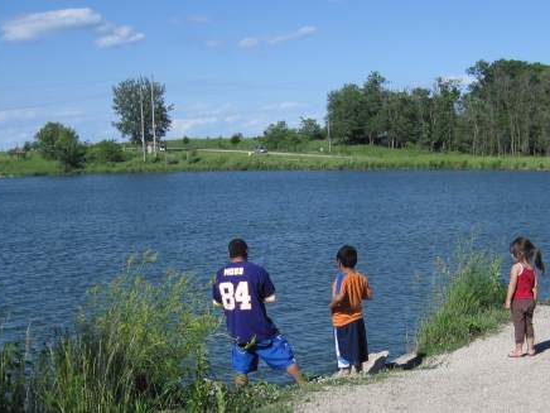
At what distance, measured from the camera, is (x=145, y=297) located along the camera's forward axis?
8313 mm

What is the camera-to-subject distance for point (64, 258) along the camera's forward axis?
28.9m

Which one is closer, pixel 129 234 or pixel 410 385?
pixel 410 385

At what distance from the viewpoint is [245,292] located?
8739 millimetres

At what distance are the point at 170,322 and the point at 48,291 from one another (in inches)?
562

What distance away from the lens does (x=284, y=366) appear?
9.04m

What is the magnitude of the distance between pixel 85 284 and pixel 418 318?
399 inches

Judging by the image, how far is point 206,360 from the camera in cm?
822

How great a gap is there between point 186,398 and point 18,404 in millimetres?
1389

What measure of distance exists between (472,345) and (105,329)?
405 cm

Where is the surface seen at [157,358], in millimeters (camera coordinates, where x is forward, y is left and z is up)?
(7916, 984, -1271)

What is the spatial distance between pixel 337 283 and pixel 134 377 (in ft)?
7.78

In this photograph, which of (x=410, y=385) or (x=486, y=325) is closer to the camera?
(x=410, y=385)

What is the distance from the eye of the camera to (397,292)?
18960 mm

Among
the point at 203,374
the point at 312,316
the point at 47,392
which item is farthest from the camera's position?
the point at 312,316

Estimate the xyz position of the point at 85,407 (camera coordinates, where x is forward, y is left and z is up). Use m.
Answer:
(6.71, 1.34, -1.42)

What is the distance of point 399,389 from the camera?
7781mm

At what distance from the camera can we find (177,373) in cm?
790

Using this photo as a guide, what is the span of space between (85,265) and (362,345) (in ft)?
61.7

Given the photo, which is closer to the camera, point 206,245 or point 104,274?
point 104,274

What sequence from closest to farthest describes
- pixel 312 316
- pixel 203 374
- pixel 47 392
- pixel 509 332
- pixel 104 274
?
1. pixel 47 392
2. pixel 203 374
3. pixel 509 332
4. pixel 312 316
5. pixel 104 274

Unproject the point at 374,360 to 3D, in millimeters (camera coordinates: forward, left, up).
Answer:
(10007, -1072, -1668)

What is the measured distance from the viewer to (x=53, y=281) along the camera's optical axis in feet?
77.9
